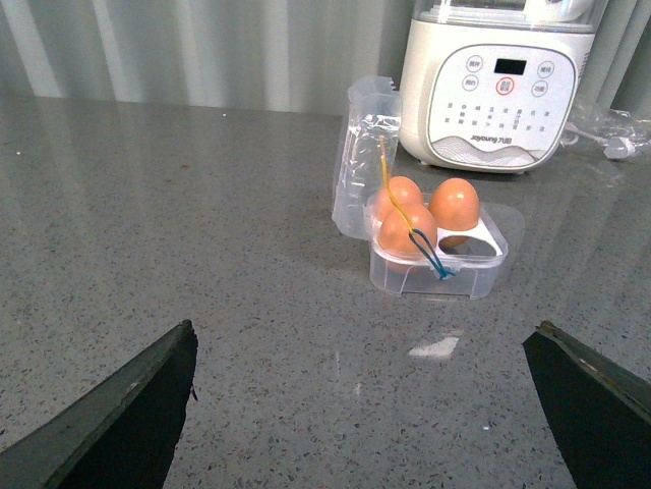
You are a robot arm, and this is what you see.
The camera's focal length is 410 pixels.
My fingers vs the egg at (405,191): how far apart, left to right (mm)? -> Close to 54 mm to the right.
Would a 100 mm advance of the TCP along its approach vector fall short of the egg at (405,191)? (Y/N) -> Y.
